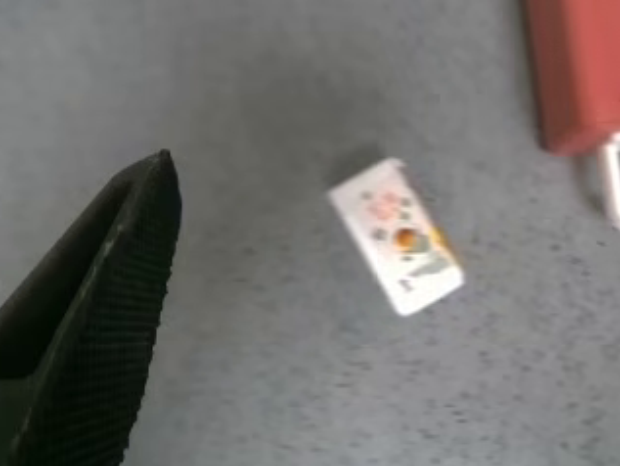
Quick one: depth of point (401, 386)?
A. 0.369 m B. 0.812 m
A
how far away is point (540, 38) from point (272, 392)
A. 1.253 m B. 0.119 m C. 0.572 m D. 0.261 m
D
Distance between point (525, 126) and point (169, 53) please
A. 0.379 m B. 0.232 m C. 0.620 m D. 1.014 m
B
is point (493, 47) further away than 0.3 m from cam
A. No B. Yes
B
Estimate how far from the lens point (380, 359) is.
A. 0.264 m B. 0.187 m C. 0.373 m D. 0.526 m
C
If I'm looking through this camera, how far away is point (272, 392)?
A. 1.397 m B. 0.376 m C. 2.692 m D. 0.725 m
B
